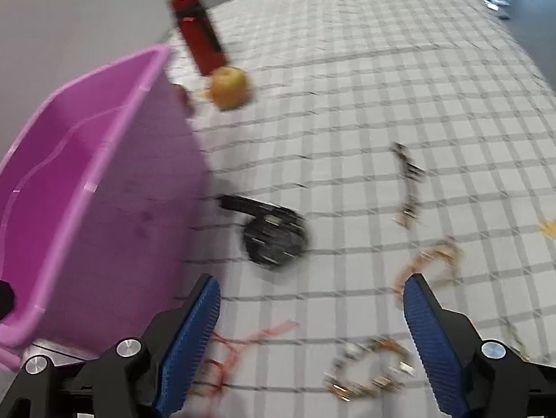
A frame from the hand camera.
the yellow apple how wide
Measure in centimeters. 7.1
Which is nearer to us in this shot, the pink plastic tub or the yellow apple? pink plastic tub
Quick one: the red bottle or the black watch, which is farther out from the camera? red bottle
